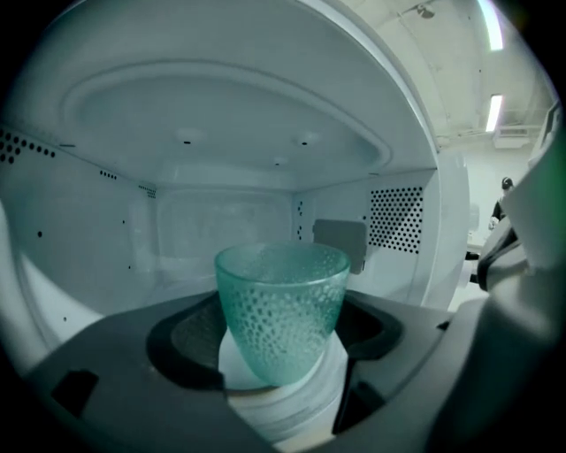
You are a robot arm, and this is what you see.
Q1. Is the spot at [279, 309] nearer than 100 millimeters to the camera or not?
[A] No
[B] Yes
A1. B

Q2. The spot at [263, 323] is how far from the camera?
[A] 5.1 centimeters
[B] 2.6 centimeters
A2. A

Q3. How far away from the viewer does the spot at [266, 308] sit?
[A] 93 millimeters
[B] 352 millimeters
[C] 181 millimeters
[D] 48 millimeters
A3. D

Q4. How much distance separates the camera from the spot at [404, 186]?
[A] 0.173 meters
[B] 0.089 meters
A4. A

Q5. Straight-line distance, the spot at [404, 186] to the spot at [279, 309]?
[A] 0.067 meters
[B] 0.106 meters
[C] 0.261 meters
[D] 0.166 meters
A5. C

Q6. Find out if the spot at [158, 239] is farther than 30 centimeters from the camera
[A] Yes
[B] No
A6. B

